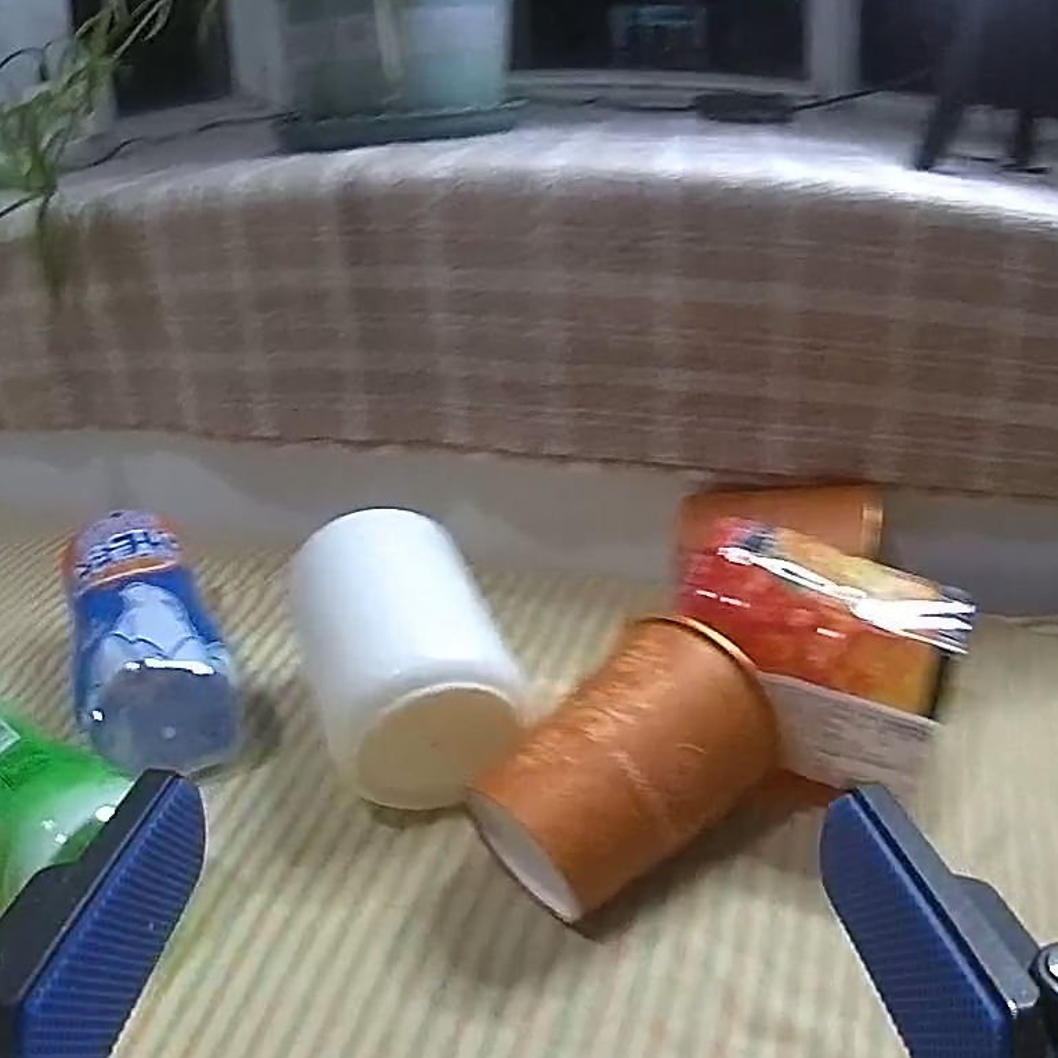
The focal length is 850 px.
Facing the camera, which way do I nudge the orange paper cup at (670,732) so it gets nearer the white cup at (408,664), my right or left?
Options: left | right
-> right
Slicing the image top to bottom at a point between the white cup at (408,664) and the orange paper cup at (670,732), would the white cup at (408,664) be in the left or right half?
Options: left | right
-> left
